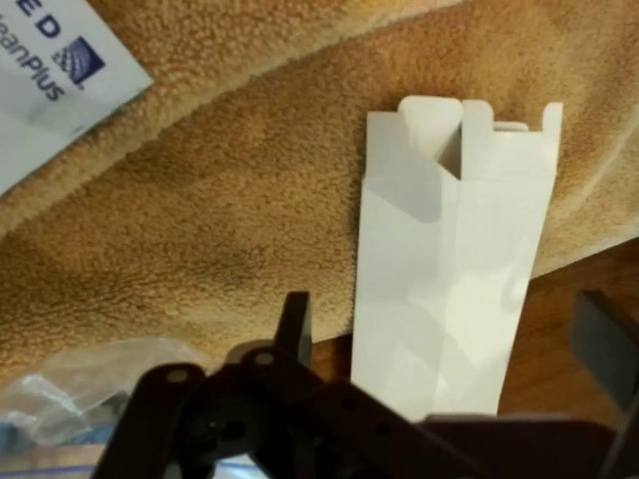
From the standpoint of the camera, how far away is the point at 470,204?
0.706 feet

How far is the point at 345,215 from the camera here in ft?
0.674

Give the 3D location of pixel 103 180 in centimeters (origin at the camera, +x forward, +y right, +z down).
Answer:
(16.2, -6.9, -1.9)

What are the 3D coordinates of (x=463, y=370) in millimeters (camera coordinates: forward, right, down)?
(264, 80, 73)

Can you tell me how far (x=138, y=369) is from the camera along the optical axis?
183 millimetres

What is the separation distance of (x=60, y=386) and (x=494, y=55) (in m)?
0.213

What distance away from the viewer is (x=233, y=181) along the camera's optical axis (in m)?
0.180

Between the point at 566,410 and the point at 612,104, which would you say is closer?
the point at 612,104

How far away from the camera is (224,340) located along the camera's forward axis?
0.201 metres

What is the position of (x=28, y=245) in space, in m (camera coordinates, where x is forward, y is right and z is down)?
(0.159, -0.090, 0.002)

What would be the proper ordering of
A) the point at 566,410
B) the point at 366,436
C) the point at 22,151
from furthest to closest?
the point at 566,410
the point at 22,151
the point at 366,436

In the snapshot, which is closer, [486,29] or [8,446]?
[8,446]

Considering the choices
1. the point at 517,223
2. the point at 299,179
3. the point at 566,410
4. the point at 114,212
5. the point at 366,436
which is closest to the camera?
the point at 366,436

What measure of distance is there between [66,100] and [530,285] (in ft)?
0.834

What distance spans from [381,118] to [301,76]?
3.5cm

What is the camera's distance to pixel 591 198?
271 millimetres

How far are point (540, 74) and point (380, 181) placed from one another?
0.099 metres

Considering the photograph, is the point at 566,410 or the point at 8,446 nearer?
the point at 8,446

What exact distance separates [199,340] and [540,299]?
208 mm

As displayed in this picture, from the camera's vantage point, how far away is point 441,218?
0.704 ft

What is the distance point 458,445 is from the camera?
87 mm

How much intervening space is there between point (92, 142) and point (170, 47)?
0.107 ft

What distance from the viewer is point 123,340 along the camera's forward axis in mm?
179
